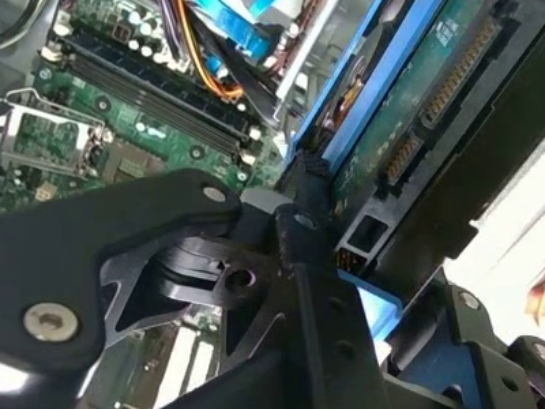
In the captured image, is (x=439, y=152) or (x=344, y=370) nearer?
(x=344, y=370)

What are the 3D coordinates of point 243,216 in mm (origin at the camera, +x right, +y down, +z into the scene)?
(-6, 3, 116)

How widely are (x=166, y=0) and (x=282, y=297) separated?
0.268 m

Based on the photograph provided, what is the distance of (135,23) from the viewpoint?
377mm

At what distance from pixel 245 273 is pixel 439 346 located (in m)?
0.043

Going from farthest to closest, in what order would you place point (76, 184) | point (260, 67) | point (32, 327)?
point (76, 184), point (260, 67), point (32, 327)

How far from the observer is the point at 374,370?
3.07 inches

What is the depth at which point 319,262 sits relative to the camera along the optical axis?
102 mm

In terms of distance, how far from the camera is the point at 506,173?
10.7cm

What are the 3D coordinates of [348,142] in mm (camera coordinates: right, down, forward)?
(20, -16, 140)

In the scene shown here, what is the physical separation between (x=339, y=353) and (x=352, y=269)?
0.149 feet

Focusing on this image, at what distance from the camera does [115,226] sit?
0.090 metres

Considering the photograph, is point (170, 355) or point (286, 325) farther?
point (170, 355)

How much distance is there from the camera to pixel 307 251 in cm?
10.4

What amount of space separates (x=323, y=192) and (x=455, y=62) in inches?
1.85

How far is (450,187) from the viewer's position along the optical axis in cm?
11.1

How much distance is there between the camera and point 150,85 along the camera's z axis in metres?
0.390

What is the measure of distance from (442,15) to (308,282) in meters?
0.067

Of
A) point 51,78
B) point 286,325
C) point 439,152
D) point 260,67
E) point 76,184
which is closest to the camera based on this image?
point 286,325

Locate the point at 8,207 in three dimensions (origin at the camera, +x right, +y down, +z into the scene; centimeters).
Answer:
(-21.5, 0.4, 46.3)

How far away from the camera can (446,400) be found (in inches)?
3.49

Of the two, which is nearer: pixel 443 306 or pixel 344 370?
pixel 344 370
